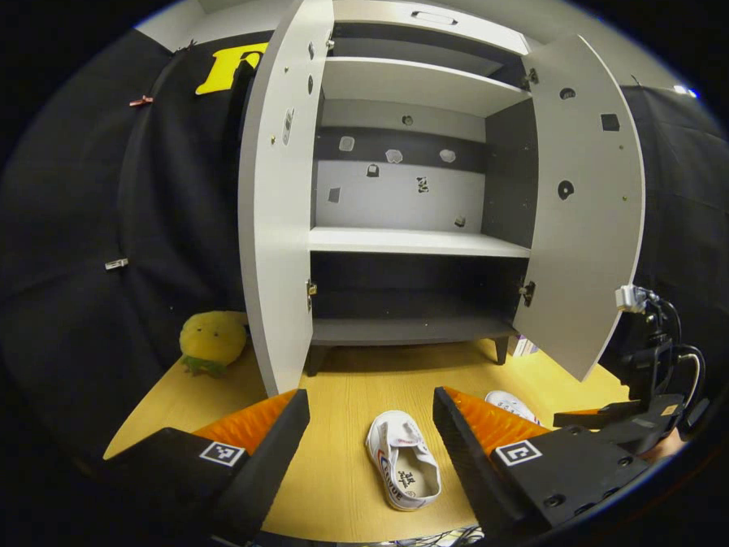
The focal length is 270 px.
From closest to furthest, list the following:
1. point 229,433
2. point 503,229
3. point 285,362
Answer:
point 229,433
point 285,362
point 503,229

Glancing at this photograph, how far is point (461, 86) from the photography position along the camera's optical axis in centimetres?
43.7

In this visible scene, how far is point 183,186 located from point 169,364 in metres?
0.777

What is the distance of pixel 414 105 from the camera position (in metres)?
0.597

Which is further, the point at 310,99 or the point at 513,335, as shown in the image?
the point at 513,335

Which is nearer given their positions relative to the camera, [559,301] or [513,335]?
[559,301]

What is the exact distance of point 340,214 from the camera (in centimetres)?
70.1

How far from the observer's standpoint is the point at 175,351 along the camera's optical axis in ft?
2.606

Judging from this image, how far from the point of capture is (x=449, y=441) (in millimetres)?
103

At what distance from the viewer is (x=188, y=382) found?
421mm

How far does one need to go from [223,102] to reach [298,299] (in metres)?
0.864

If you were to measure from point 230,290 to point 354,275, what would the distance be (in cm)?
45.1

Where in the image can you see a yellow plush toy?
(213, 341)

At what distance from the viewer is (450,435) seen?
104 millimetres

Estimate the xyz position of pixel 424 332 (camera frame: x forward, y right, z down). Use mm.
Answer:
(503, 121, 135)

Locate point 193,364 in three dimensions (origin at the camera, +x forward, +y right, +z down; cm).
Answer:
(44.0, -37.0, 22.4)

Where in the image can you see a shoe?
(405, 471)

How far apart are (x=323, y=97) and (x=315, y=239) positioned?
18.63 inches

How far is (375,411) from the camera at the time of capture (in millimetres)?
420
